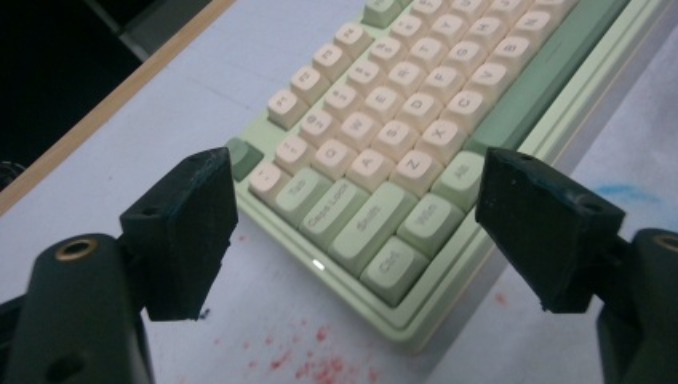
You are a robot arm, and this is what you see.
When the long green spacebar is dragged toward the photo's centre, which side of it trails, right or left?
right
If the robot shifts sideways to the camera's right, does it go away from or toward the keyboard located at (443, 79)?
toward
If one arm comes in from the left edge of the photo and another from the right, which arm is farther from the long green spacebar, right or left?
left
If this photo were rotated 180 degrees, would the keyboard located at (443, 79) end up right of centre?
no
